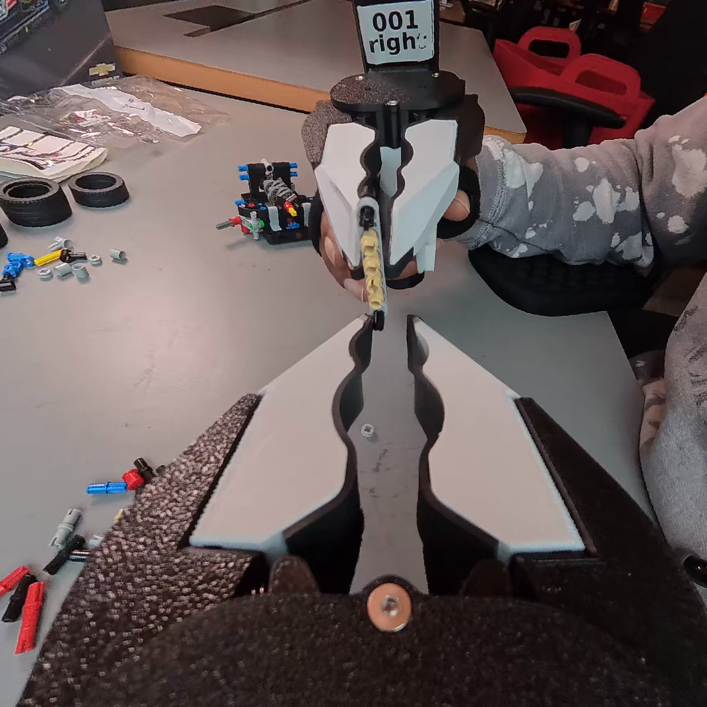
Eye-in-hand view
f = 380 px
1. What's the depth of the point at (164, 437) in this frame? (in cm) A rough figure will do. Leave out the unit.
22
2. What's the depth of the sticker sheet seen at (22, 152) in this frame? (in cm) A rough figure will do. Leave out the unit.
41
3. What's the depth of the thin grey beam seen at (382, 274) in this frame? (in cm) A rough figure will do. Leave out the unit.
13
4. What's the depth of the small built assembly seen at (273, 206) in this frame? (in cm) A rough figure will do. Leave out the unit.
35
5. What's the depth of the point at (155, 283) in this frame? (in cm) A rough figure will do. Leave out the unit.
31
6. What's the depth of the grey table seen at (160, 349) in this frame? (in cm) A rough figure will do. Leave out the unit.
27
